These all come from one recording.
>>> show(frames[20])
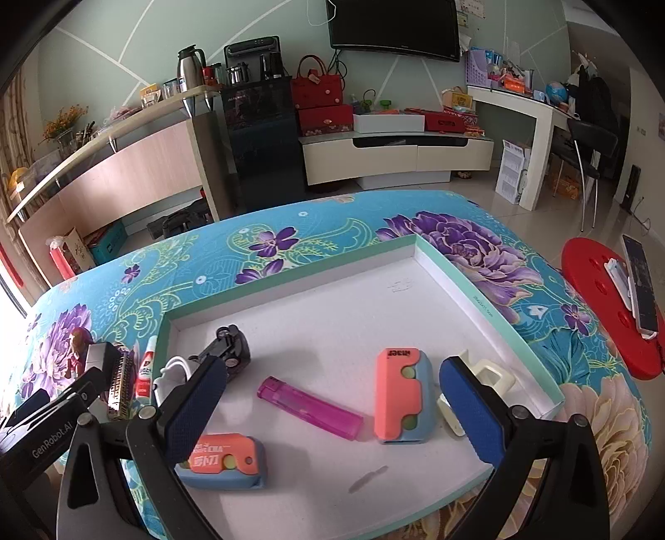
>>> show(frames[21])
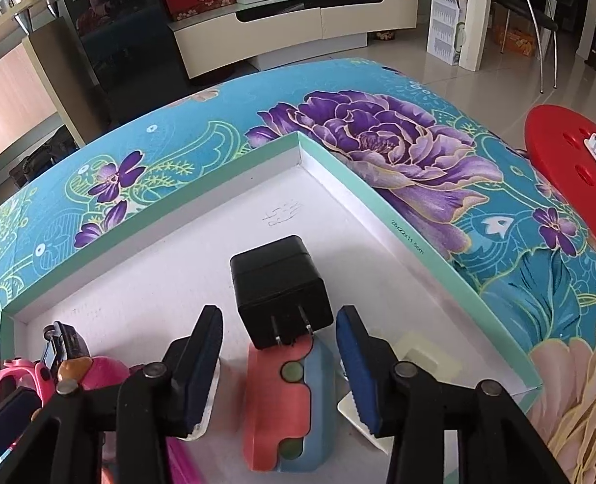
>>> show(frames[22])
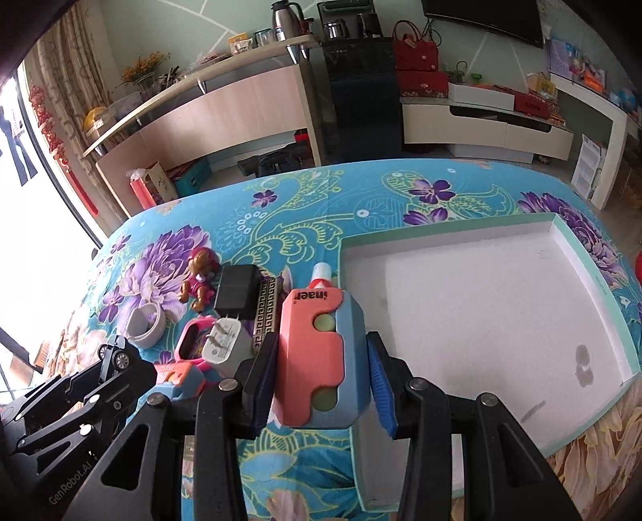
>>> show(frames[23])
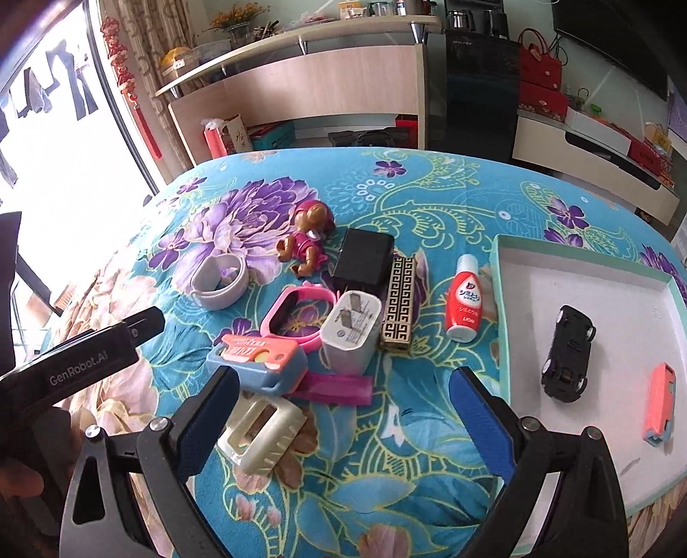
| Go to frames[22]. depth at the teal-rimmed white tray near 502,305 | 182 millimeters |
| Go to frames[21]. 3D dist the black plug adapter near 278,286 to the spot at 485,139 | 251 millimeters |
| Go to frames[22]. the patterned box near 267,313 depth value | 224 millimeters |
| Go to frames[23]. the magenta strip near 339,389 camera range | 159 millimeters |
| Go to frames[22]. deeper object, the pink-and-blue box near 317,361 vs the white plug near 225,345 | the white plug |
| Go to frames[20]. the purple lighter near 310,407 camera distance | 166 millimeters |
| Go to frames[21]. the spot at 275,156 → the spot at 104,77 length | 1095 millimeters |
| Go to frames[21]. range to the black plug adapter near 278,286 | 119 millimeters |
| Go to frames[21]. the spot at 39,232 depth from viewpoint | 225 millimeters |
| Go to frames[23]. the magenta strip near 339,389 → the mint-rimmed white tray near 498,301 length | 126 millimeters |
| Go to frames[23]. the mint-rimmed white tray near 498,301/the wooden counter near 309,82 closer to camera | the mint-rimmed white tray |
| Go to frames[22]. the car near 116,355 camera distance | 101 millimeters |
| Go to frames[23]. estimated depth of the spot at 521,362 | 152 millimeters |
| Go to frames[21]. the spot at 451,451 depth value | 114 millimeters |
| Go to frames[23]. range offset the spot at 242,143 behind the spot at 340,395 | 1064 millimeters |
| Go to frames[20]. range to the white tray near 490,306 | 190 millimeters |
